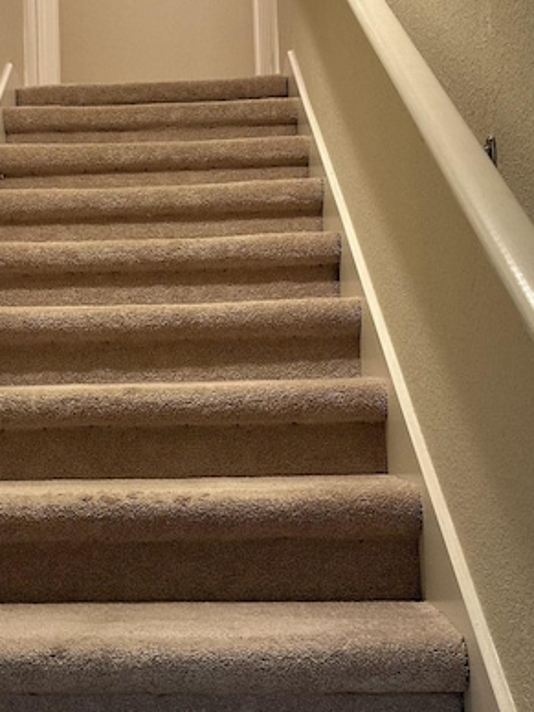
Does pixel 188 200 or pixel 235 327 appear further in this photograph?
pixel 188 200

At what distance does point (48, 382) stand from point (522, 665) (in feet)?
3.72

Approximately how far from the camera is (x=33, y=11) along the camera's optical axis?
393cm

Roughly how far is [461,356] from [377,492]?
1.00 feet

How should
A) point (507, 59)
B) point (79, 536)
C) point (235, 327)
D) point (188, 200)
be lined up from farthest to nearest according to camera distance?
point (188, 200)
point (235, 327)
point (79, 536)
point (507, 59)

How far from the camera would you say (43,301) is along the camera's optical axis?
7.06ft

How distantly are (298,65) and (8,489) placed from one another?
6.17 ft

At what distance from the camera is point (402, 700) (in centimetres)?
130

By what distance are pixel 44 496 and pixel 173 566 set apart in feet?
0.77

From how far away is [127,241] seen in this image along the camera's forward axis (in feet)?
7.30

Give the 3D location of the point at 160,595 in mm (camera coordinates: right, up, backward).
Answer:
(-174, -379, -1524)

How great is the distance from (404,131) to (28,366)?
0.92 m

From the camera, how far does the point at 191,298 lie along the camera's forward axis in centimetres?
215

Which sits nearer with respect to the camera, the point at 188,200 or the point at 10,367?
the point at 10,367

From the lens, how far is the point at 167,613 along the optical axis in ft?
4.73

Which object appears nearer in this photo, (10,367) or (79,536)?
(79,536)

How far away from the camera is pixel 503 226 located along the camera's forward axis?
0.89m

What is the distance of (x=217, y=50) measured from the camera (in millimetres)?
4893

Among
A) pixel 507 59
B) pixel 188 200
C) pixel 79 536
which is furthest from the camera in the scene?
pixel 188 200

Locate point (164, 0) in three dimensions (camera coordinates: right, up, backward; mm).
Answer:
(-551, 1912, -4881)

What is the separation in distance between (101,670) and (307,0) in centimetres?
210

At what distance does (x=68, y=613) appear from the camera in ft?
4.70

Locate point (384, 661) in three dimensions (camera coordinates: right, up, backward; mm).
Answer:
(146, -392, -1282)
